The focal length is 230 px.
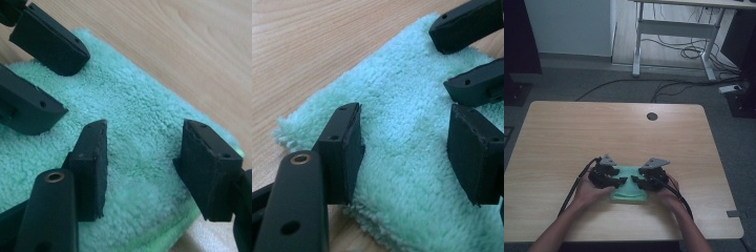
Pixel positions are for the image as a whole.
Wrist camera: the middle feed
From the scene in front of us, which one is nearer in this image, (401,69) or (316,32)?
(401,69)

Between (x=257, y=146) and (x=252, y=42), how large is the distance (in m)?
0.069

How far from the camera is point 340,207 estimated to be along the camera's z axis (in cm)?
10.2

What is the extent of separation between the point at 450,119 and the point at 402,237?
49 millimetres

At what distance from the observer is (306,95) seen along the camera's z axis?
12.8cm

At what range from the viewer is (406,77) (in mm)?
117

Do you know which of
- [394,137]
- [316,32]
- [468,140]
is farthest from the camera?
[316,32]

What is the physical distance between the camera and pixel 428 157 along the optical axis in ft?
0.314

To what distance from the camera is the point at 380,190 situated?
0.285ft

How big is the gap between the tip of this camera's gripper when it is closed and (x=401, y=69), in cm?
2.7

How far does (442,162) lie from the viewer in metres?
0.095

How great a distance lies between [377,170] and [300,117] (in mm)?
39

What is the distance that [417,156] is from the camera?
0.096 meters

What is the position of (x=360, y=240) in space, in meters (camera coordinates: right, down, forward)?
(-0.007, 0.049, 0.098)

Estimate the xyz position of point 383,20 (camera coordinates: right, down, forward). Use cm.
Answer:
(0.4, -7.7, 16.7)

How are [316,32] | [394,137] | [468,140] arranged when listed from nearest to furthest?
[468,140]
[394,137]
[316,32]

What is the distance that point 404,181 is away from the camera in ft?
0.294

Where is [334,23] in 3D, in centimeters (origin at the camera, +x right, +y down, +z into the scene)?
(-3.0, -7.0, 15.8)

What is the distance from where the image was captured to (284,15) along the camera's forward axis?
0.155 meters

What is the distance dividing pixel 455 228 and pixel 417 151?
3.3 cm

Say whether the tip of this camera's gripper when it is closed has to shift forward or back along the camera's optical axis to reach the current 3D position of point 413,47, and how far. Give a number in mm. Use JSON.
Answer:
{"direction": "forward", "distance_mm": 23}

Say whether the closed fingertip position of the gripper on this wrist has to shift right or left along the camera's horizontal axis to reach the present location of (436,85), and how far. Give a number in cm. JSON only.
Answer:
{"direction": "right", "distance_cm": 2.0}

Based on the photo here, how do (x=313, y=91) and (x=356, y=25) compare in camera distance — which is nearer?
(x=313, y=91)

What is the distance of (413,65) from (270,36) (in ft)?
0.300

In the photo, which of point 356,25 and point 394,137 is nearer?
point 394,137

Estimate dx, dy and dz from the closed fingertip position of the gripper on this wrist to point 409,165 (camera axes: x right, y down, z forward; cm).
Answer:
(0.2, 2.1, -1.4)

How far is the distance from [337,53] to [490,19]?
0.094 metres
